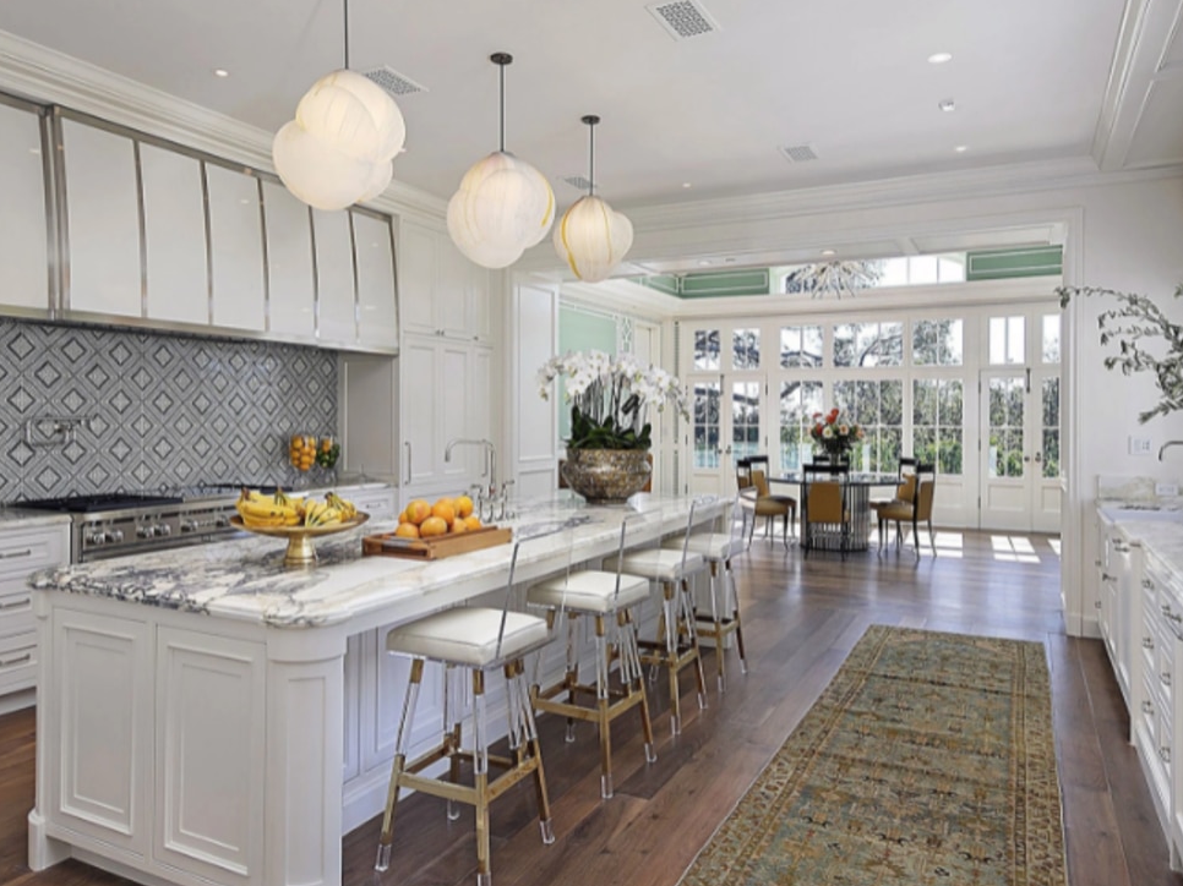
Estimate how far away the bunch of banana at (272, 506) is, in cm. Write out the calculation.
Edges: (235, 505), (301, 510)
Physical span ≈ 19.7 cm
Span in pixels = √((301 − 235)² + (510 − 505)²) = 66 px
Focal length ≈ 880 px
Depth = focal length × physical span / span in pixels = 880 × 19.7 / 66 = 262.7 cm
